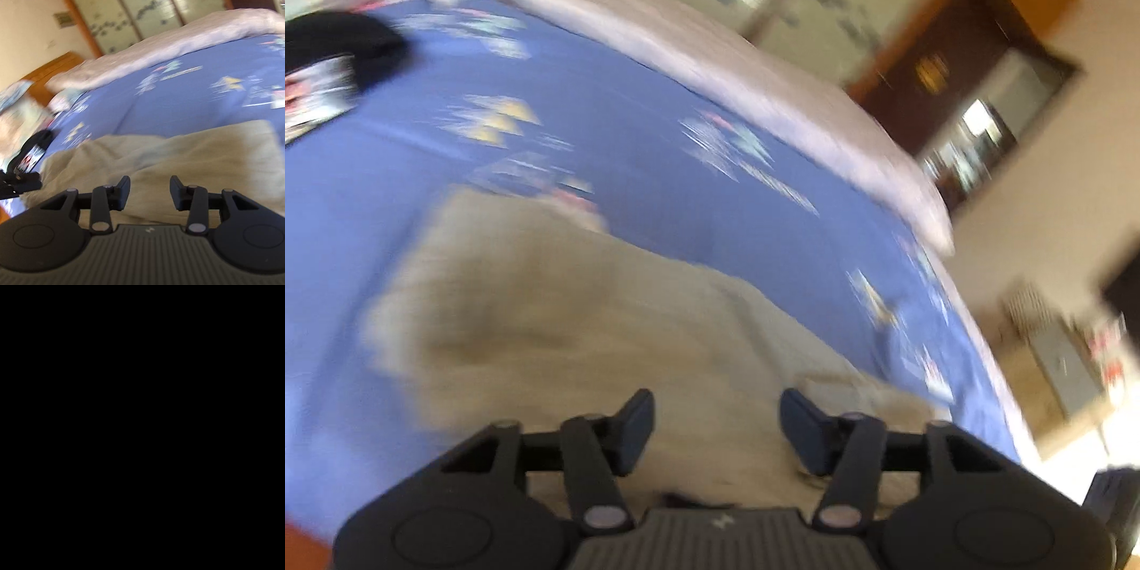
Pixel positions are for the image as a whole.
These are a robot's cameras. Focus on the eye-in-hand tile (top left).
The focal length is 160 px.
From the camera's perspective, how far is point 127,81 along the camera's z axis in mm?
797

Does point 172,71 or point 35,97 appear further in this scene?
point 35,97

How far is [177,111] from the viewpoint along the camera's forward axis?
1.173ft

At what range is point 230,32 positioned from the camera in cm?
58.2

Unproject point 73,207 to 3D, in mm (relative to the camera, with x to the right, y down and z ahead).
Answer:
(-35, 32, 72)

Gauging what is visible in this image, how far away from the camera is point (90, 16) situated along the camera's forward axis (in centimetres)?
176.5

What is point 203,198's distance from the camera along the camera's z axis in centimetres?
7.8

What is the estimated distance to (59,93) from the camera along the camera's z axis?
43.97 inches

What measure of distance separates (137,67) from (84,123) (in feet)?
1.568

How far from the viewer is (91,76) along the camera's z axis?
3.855 feet

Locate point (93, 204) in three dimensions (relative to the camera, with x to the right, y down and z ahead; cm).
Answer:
(-2.3, 3.0, 7.2)

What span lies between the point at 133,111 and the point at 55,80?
3.906 ft

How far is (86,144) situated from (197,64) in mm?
502

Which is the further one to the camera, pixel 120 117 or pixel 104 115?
pixel 104 115

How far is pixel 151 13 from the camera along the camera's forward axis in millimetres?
1632

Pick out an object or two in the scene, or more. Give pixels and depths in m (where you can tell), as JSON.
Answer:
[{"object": "bed", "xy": [174, 103], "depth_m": 0.396}, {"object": "pants", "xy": [196, 153]}]

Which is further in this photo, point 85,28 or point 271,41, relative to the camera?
point 85,28

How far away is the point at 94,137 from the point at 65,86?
96.7 cm
